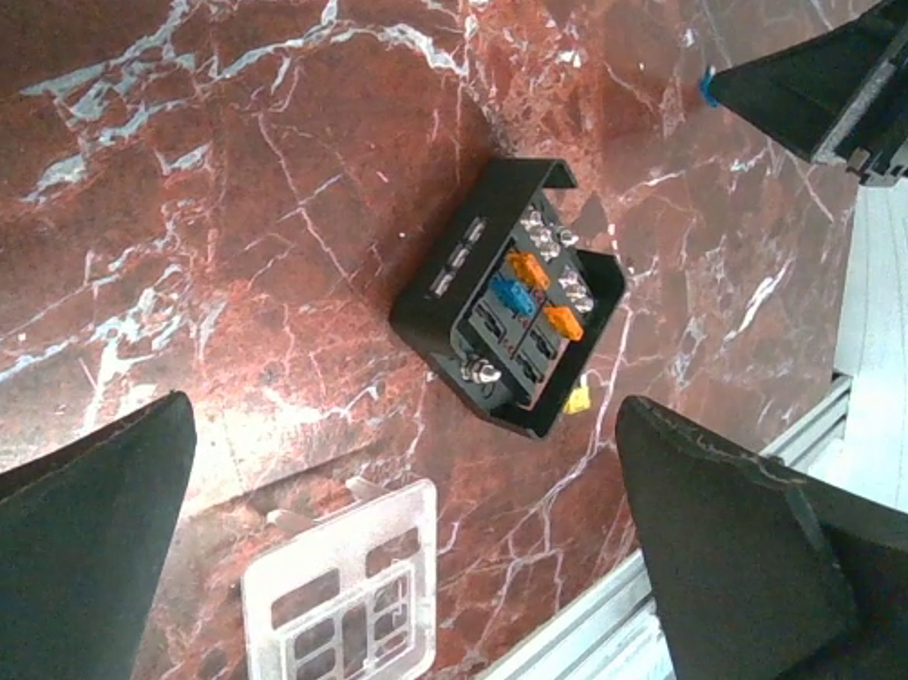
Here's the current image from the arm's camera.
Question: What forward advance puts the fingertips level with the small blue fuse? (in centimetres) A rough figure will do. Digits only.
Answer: 10

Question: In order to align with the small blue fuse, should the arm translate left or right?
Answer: right

